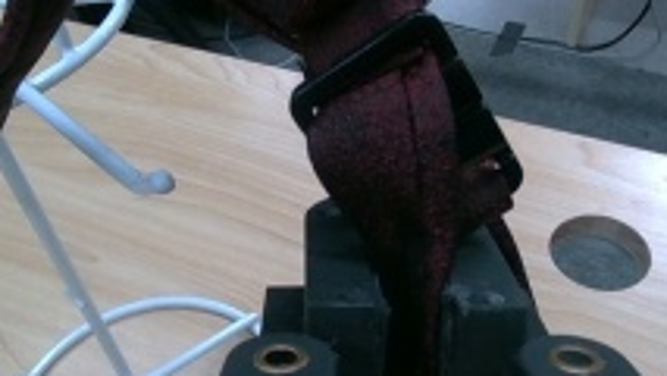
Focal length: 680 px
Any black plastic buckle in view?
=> Yes
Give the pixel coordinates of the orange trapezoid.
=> I can't see the orange trapezoid here.
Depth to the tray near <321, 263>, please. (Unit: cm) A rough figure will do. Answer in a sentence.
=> This photo doesn't show any tray.
